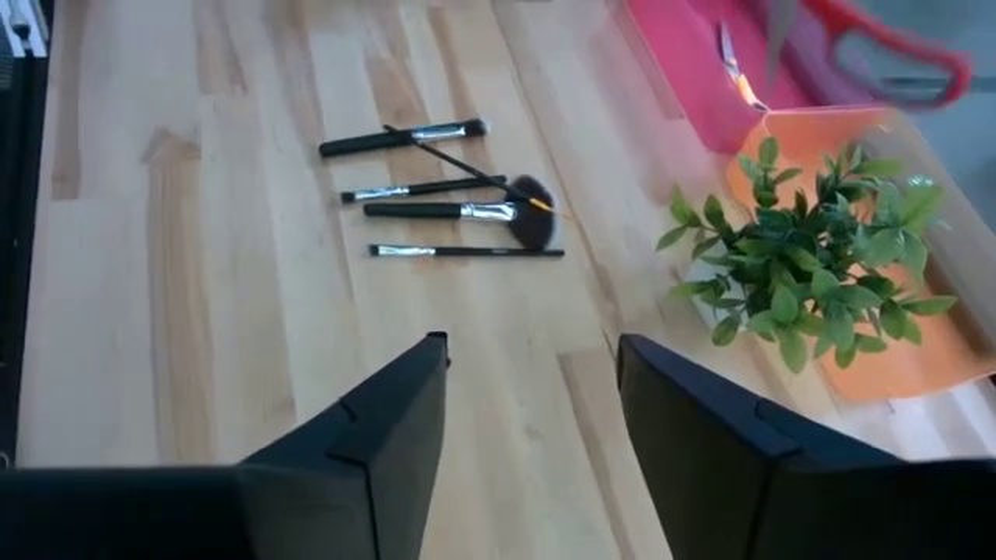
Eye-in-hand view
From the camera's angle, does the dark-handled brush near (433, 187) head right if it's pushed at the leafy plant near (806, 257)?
Yes.
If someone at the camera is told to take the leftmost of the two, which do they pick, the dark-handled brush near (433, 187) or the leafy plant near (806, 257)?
The dark-handled brush.
